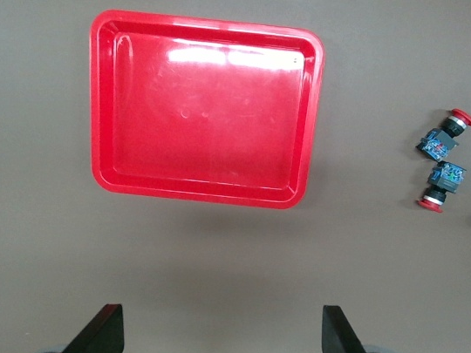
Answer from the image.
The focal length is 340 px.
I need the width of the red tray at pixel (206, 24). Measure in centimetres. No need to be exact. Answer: 33 centimetres
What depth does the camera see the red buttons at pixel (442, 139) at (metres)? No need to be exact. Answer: 0.50 metres
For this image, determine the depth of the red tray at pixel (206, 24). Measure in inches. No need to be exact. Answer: 18 inches
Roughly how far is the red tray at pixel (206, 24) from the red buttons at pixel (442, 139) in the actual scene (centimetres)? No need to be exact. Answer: 38 centimetres
